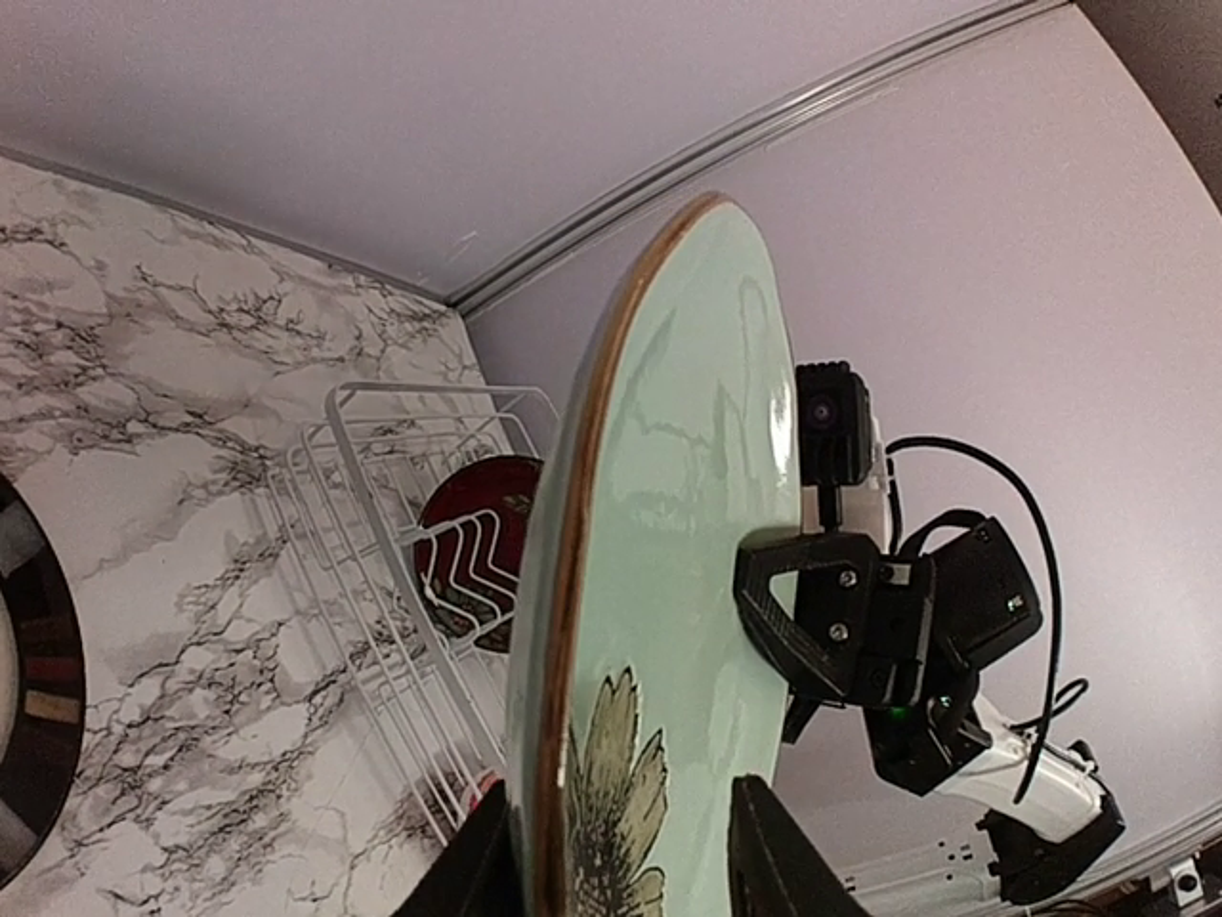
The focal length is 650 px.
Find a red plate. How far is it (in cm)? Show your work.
Position in the image: (468, 564)
Edges: (454, 636), (486, 460)
Size in the image = √((486 - 454)² + (636 - 460)²) = 179 px
True size ≈ 14.6 cm
Depth = focal length · true size / size in the image = 650 · 14.6 / 179 = 53.0 cm
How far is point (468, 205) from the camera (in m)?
0.65
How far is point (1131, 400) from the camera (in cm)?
57.0
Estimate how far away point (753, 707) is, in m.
0.20
